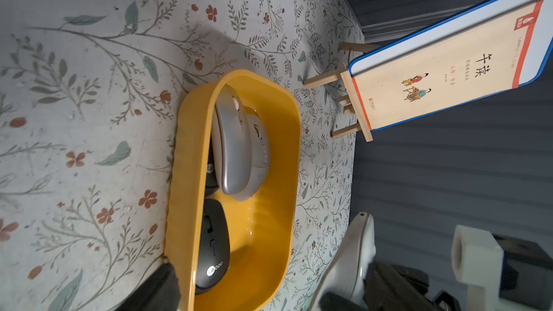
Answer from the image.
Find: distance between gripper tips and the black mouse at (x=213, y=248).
17.0 centimetres

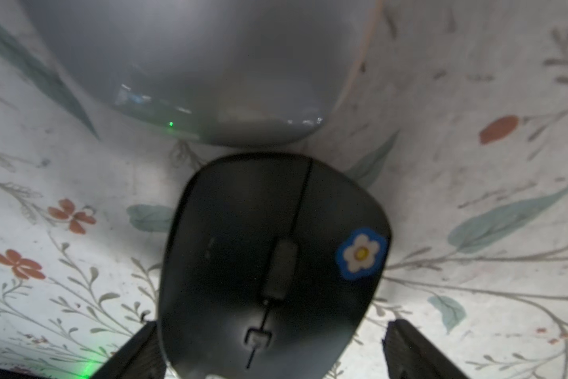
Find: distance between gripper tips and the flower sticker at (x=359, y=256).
4.8 centimetres

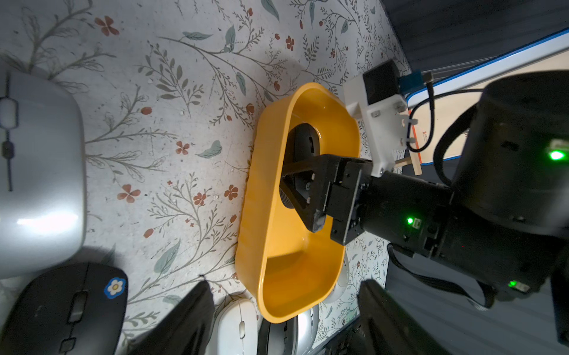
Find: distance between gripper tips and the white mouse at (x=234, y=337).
17.2 centimetres

